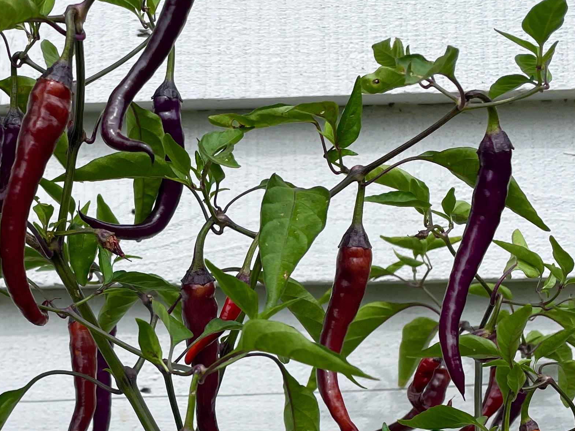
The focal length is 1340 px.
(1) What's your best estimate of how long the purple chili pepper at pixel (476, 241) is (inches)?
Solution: 4.4 in.
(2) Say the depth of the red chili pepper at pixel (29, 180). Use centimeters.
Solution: 43.7 cm.
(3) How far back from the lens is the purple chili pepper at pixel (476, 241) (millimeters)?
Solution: 529 mm.
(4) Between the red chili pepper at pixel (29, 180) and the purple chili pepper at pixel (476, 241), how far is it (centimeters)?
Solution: 19.3 cm.
